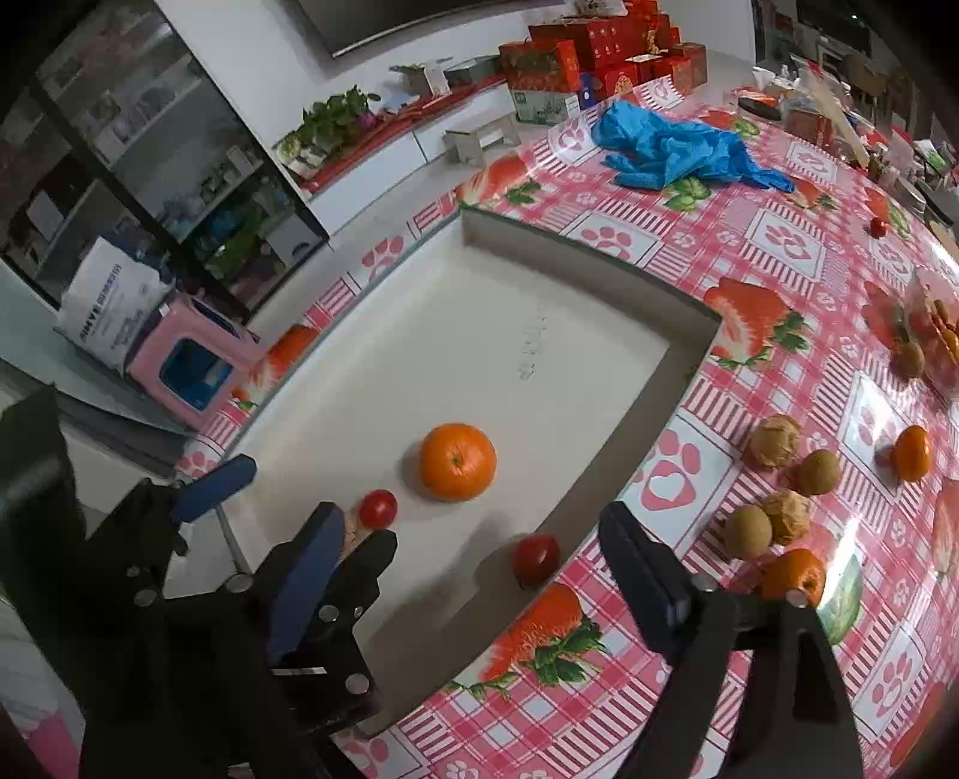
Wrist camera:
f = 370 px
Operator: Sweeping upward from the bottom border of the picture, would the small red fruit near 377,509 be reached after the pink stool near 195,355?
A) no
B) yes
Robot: A
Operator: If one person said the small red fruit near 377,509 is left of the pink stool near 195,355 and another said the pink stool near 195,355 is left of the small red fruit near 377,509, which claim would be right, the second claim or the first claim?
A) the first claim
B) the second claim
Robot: B
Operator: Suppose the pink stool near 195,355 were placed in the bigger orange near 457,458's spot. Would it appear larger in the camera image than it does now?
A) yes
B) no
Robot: A
